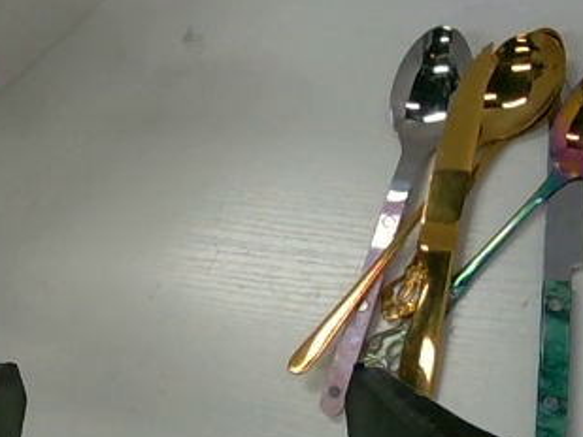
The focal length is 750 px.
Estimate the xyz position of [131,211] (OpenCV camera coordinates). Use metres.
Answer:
(-0.101, -0.004, 0.461)

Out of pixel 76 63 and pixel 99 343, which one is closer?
pixel 99 343

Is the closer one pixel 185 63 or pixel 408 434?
pixel 408 434

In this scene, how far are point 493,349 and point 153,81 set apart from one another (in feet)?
0.901

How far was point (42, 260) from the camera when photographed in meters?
0.470

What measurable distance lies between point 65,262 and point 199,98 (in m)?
0.136

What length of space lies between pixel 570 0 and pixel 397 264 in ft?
0.544

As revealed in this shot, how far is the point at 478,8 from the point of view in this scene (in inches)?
17.18

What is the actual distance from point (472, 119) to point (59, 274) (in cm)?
26.1

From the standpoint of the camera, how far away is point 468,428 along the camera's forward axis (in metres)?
0.107

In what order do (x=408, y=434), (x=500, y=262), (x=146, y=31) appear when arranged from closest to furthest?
(x=408, y=434) → (x=500, y=262) → (x=146, y=31)

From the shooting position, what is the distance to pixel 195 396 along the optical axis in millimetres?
401

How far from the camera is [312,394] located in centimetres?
38.1

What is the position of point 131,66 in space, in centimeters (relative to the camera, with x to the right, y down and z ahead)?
(-11.0, -10.4, 50.7)

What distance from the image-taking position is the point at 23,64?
0.534 metres

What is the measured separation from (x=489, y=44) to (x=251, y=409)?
22.4cm

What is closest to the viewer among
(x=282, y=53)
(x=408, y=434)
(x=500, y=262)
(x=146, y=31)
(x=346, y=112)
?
(x=408, y=434)

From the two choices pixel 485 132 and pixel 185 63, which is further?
pixel 185 63

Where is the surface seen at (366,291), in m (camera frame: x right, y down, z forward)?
(0.037, 0.037, 0.383)

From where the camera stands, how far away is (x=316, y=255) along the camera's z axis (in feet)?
1.346

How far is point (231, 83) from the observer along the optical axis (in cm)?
47.3

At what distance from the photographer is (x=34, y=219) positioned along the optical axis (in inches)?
19.09

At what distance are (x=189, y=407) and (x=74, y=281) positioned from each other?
118 mm
